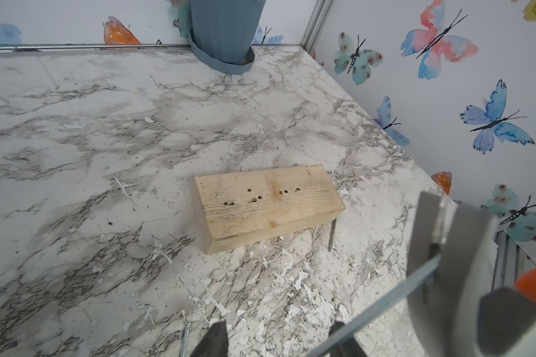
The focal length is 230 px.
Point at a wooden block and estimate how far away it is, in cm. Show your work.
Location: (254, 206)
Edge pixels: (260, 170), (275, 236)
Span in the image = √((275 - 260)² + (236 - 170)²) = 68 px
Physical span ≈ 8.4 cm
Depth = focal length · physical span / span in the image = 230 · 8.4 / 68 = 28.4 cm
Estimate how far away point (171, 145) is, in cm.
31.6
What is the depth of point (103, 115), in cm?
30.0
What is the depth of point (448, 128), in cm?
55.5
